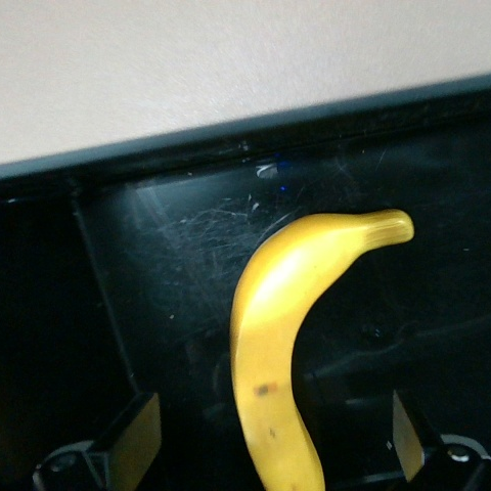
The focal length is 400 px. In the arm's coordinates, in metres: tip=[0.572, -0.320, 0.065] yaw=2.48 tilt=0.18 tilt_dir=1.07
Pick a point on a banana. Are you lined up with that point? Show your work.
Banana: pixel (275, 339)
Going straight down, the gripper lands at: (280, 359)
Gap right in the image ≈ -0.002 m
Gap up in the image ≈ 0.011 m
Image right, in the arm's axes = (cos(yaw), sin(yaw)) = (cos(2.48), sin(2.48)) = (-0.789, 0.614)
Image up, in the arm's axes = (-sin(yaw), cos(yaw)) = (-0.614, -0.789)
Move = gap right × image right + gap up × image up = -0.002 × (-0.789, 0.614) + 0.011 × (-0.614, -0.789) = (-0.005, -0.010) m
New position = tip + move = (0.572, -0.320) + (-0.005, -0.010) = (0.567, -0.330) m
Distance to move = √((-0.005)² + (-0.010)²) = 0.011 m
Lined up (within 0.02 m)? 0.011 < 0.02, so yes
